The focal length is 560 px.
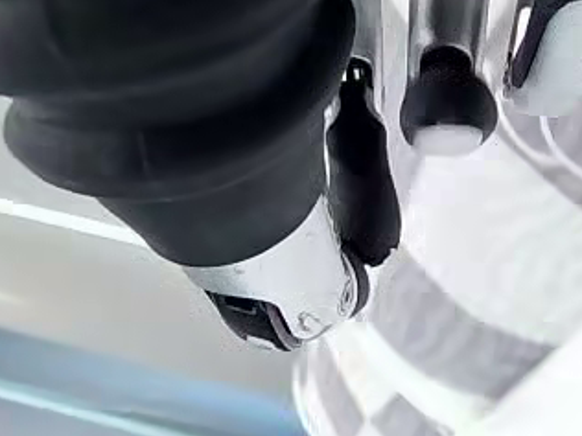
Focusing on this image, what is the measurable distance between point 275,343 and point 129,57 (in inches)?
2.27

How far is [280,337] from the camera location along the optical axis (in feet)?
0.31

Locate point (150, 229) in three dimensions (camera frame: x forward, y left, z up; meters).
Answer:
(0.072, 0.017, -0.001)

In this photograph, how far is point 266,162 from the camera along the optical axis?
0.06 metres

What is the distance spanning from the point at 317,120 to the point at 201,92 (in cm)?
1.5

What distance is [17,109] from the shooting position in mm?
63

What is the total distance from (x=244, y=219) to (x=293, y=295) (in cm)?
2.1

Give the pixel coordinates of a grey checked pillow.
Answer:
(514, 269)

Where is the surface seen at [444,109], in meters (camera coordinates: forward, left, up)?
(0.115, -0.033, 0.023)

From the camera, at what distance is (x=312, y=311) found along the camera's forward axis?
0.09 metres

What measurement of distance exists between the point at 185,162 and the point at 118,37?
0.01 meters

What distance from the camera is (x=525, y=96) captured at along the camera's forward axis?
0.12 m

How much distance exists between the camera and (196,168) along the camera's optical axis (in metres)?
0.06

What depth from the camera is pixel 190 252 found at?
0.07 m

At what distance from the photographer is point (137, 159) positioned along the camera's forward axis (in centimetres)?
6.1
